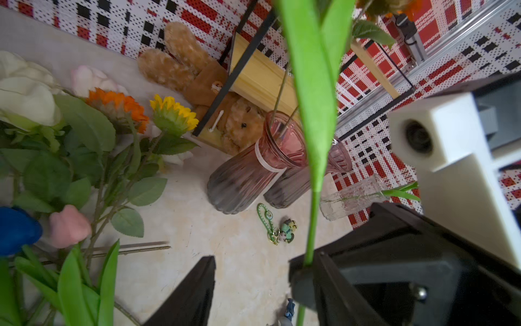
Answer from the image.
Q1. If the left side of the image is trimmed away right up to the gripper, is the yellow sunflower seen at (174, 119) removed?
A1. Yes.

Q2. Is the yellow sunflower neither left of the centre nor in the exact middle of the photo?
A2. No.

